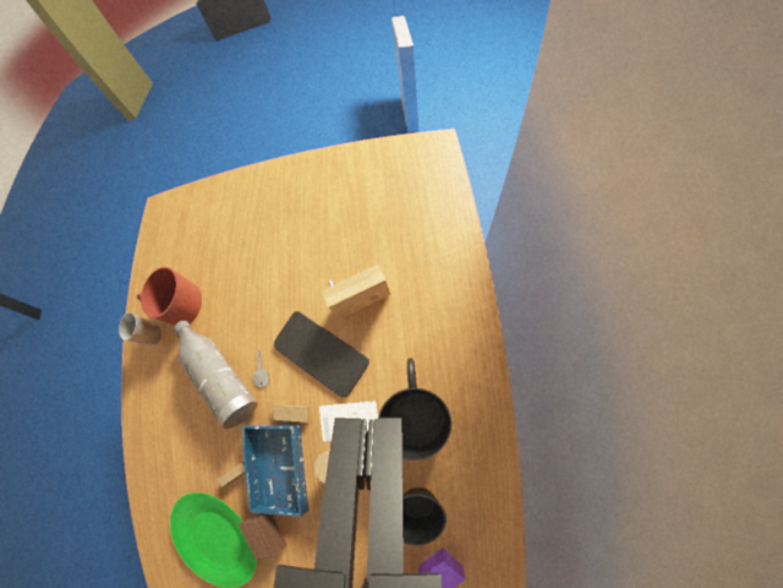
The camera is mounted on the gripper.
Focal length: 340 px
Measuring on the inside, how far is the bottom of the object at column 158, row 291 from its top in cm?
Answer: about 7.5 cm
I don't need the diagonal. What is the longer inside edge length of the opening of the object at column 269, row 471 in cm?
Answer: about 13.1 cm
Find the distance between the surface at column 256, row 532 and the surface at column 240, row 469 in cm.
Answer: about 10.3 cm
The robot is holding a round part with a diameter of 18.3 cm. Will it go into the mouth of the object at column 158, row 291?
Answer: no
